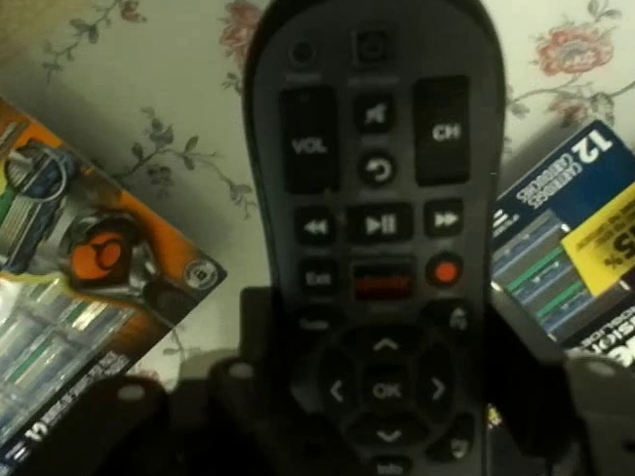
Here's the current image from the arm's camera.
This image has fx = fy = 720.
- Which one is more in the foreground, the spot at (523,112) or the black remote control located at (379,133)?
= black remote control located at (379,133)
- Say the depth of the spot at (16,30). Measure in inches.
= 10.5
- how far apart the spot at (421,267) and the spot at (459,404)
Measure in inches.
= 1.3
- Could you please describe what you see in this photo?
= A dark remote control is held upright in front of the camera, with dark gripper fingers near the bottom of the view. Behind it is a pale surface with a floral pattern. A package with orange edging lies on the left, and a blue and yellow package marked with the number 12 lies on the right.
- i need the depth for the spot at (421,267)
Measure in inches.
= 5.9
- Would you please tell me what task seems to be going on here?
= Gripping or picking up an object.
